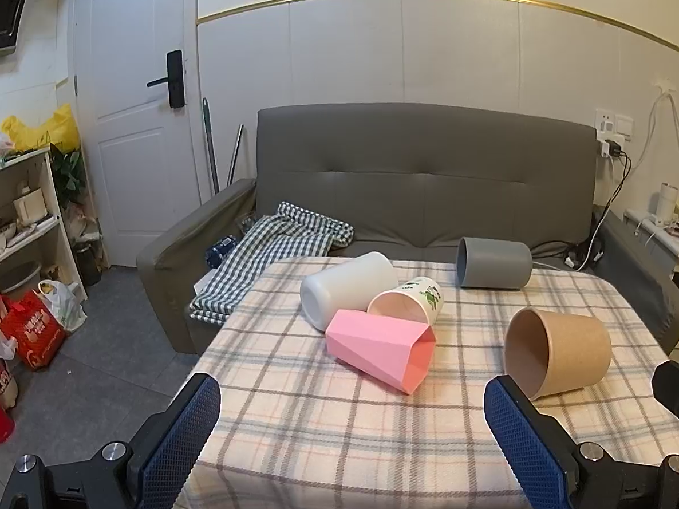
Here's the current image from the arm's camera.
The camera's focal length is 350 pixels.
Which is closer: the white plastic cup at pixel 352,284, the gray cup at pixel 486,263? white plastic cup
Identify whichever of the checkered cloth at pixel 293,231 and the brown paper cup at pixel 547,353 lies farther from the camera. checkered cloth
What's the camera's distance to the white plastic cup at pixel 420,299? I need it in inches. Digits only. 14.0
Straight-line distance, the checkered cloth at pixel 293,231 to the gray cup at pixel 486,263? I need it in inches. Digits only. 28.1
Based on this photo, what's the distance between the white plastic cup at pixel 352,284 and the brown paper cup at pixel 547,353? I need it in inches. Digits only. 9.0
